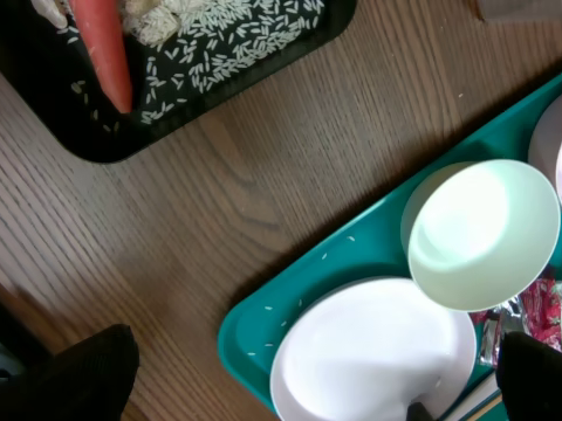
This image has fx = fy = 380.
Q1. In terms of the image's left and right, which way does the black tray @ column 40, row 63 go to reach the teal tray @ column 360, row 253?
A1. Right

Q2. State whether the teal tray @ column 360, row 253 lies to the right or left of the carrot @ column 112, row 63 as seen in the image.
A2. Right

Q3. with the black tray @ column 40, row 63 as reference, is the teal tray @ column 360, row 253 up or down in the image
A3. Down

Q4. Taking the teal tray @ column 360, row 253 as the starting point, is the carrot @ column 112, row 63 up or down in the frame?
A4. Up

